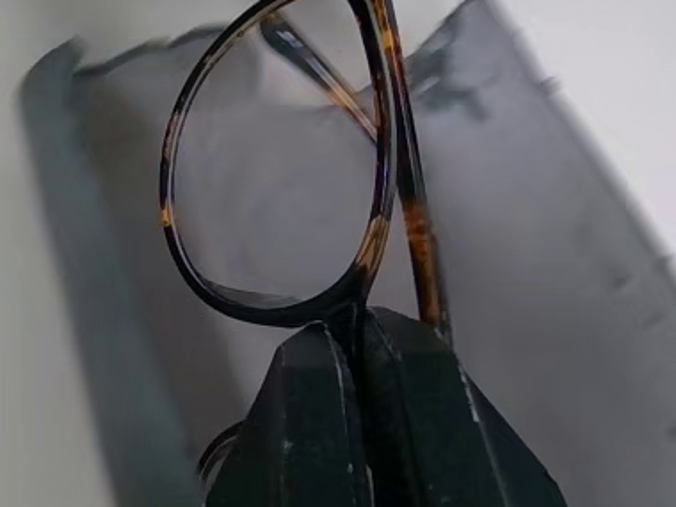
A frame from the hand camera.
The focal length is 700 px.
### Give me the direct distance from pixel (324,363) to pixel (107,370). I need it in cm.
7.3 cm

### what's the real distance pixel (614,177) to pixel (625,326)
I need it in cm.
4.7 cm

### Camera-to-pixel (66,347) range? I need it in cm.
13.7 cm

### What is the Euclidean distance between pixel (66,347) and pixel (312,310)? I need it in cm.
6.1 cm

